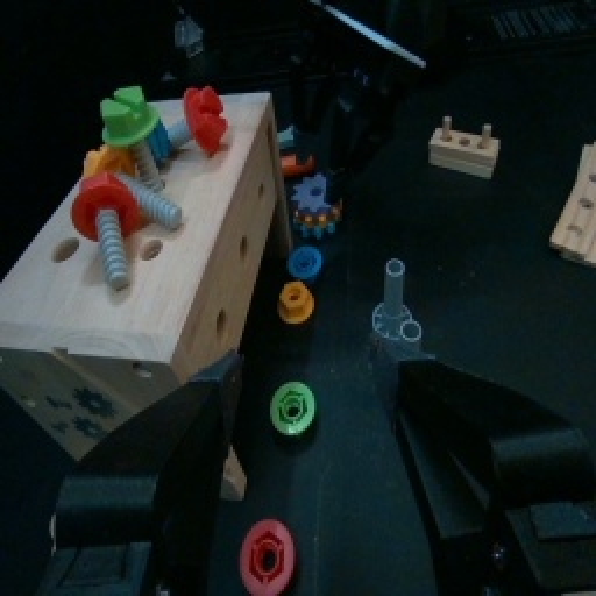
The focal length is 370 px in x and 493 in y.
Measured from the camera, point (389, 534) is 21 cm away.
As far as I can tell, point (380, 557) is 21 cm from the camera.
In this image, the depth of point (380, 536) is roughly 21 cm.
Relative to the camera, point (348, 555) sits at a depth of 21 cm.
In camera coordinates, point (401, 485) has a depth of 22 cm.
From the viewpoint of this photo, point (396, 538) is 21 cm away.
